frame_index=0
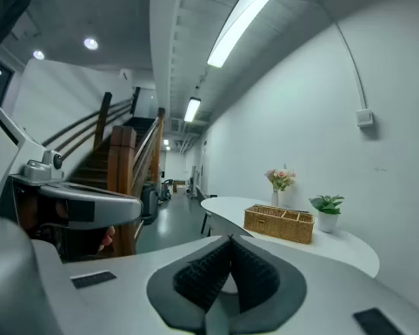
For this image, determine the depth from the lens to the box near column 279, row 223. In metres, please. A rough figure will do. About 0.5 m
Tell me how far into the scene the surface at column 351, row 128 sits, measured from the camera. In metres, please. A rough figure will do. About 0.5 m
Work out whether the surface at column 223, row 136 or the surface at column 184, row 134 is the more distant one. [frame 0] The surface at column 184, row 134
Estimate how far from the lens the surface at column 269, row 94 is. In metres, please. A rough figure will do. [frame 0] About 1.3 m
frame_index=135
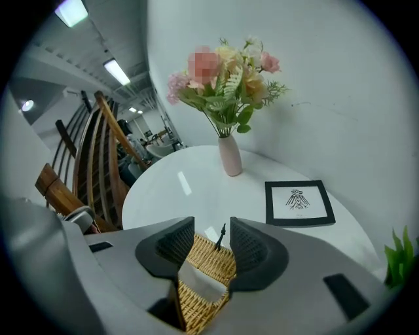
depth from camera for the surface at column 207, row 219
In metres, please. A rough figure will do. About 0.2 m
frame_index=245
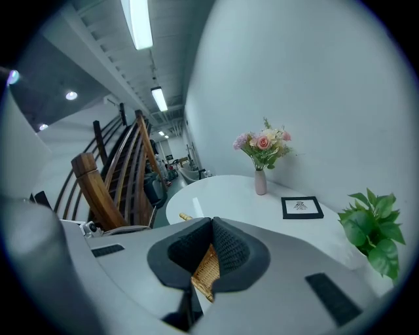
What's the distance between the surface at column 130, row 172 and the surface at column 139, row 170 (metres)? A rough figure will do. About 0.5 m
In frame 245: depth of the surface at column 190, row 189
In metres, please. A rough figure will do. About 0.8 m
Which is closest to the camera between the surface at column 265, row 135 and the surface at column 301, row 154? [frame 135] The surface at column 301, row 154
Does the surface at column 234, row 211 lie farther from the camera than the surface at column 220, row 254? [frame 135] Yes
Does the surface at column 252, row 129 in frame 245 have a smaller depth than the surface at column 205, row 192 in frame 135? No
